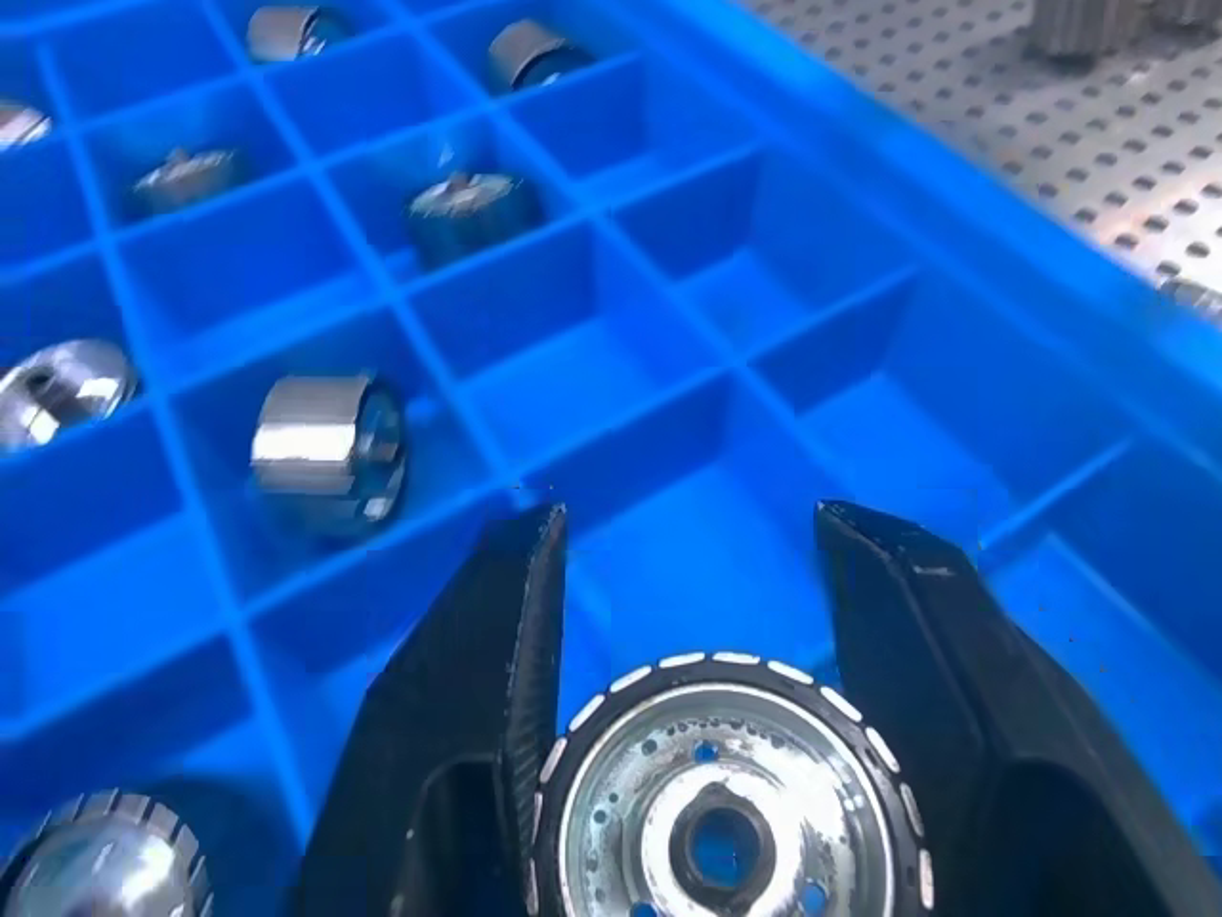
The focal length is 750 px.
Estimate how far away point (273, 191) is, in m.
0.189
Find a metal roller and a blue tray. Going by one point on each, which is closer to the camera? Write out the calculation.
Metal roller: pixel (329, 449), depth ~ 14.6 cm
Blue tray: pixel (770, 306), depth ~ 20.1 cm
Compare the depths: 14.6 < 20.1
Closer to the camera: metal roller
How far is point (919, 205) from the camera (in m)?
0.155
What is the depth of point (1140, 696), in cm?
13.7
